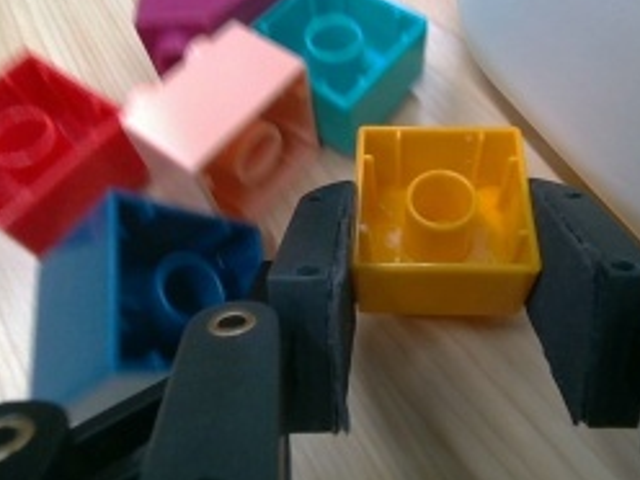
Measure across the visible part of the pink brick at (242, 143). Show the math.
Physical size ≈ 3.5 cm
Edge pixels: (170, 71), (285, 186)
Size in pixels = √((285 − 170)² + (186 − 71)²) = 163 px
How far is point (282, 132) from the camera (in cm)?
11.7
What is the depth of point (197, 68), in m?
0.109
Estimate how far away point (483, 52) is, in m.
0.132
